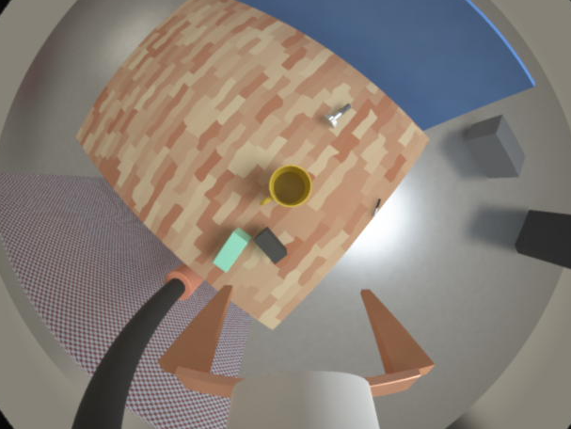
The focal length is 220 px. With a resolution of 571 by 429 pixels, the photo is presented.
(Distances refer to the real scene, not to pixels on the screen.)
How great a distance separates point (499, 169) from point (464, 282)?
38.30 inches

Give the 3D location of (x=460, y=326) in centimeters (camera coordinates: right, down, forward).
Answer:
(164.0, 106.9, 139.5)

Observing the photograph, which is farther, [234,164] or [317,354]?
[317,354]

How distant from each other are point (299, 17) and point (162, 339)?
1.093 metres

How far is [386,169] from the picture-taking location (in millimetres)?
538

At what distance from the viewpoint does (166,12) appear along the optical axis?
110.8cm

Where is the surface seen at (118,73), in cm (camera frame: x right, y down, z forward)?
(-59.1, -49.1, 49.6)

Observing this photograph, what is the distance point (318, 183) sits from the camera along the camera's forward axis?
541 mm

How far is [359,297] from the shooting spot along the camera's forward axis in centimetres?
133.8

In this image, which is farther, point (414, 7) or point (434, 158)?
point (434, 158)

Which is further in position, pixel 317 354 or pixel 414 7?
pixel 317 354

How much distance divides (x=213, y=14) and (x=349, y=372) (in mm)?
2290

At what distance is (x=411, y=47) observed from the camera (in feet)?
1.250

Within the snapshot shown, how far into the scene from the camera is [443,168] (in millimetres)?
1259

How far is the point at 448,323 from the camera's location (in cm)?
138.3

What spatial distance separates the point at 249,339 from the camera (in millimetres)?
1362

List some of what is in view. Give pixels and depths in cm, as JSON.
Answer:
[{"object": "bolt", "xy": [331, 119], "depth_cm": 48.8}, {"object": "block", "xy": [271, 245], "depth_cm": 49.3}, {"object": "mug", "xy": [289, 186], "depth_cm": 53.7}]

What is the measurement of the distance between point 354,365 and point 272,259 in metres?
1.540
